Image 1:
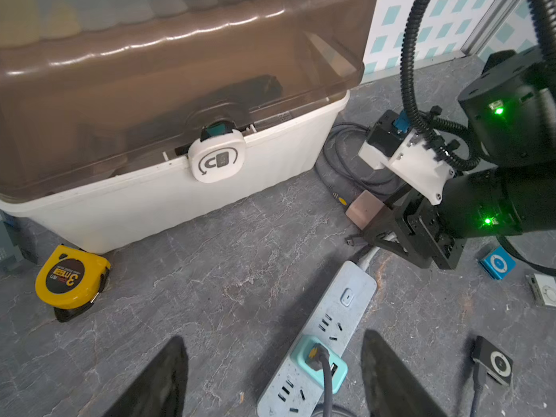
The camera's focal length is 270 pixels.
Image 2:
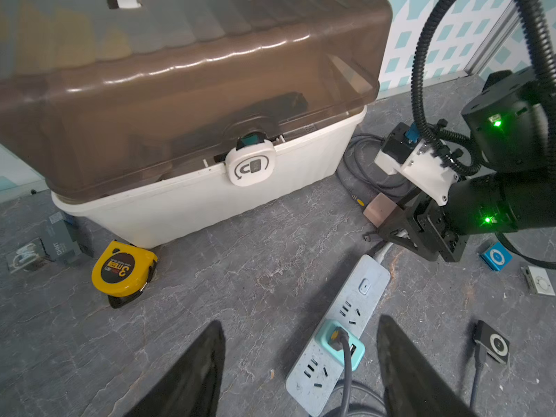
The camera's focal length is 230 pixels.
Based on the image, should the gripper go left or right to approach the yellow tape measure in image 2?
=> Left.
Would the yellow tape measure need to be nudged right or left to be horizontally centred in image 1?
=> Right.
